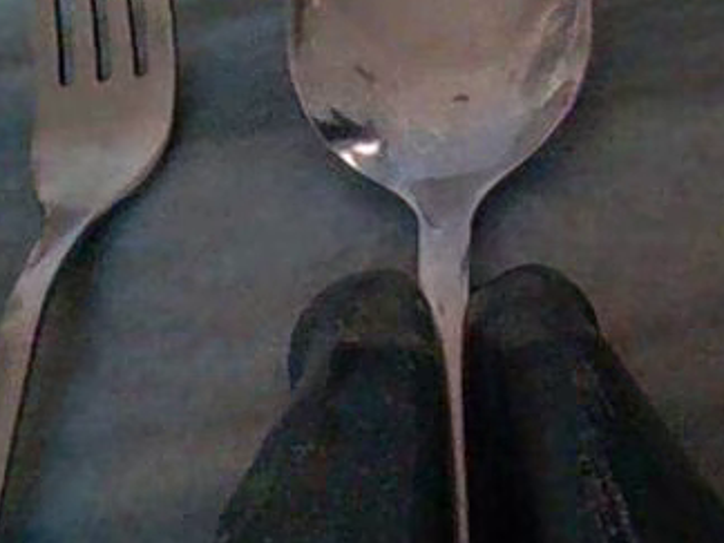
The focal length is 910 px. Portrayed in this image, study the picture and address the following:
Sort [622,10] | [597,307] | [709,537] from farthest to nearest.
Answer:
[622,10], [597,307], [709,537]

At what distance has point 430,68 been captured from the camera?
121 mm

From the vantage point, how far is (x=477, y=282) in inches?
4.40

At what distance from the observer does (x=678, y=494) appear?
2.79 inches

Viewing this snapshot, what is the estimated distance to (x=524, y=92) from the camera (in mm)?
118

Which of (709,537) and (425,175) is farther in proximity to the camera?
(425,175)

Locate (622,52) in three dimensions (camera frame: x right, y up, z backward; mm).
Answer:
(34, 29, -116)

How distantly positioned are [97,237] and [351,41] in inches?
1.71

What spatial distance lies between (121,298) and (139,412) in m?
0.02

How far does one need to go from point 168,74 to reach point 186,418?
2.03 inches

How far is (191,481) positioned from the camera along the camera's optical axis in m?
0.10

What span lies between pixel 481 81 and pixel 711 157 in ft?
0.10

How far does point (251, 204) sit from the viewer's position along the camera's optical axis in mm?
114

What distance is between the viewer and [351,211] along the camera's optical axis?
4.70 inches

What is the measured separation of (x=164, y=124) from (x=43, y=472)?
0.05 metres

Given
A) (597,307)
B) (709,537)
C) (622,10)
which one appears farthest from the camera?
(622,10)

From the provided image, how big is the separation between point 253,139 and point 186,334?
1.12 inches

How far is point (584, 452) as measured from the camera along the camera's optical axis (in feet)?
0.23

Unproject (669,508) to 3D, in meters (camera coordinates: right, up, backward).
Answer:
(0.024, -0.019, -0.069)

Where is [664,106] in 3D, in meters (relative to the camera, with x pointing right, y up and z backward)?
(0.038, 0.021, -0.111)

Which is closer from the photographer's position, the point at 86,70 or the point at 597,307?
the point at 597,307

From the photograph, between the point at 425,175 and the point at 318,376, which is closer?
the point at 318,376

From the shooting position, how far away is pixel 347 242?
4.64 inches
